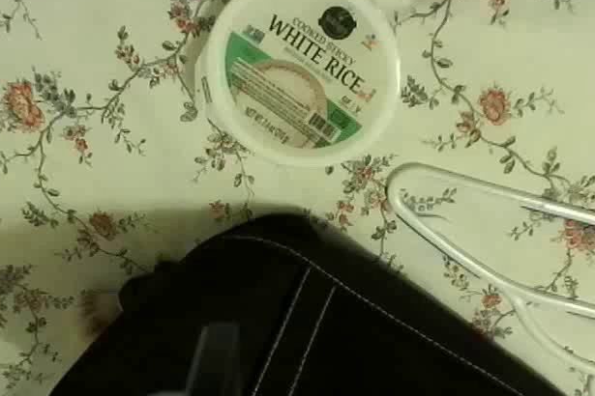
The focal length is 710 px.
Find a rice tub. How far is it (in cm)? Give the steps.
Pixel: (305, 70)
Edges: (223, 7), (384, 129)
Size in pixels = √((384 - 223)² + (129 - 7)²) = 202 px
Actual size ≈ 13.9 cm
Depth = focal length × actual size / size in pixels = 710 × 13.9 / 202 = 48.9 cm
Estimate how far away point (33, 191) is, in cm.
58.2
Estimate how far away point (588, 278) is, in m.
0.557
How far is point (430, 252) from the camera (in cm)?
56.5
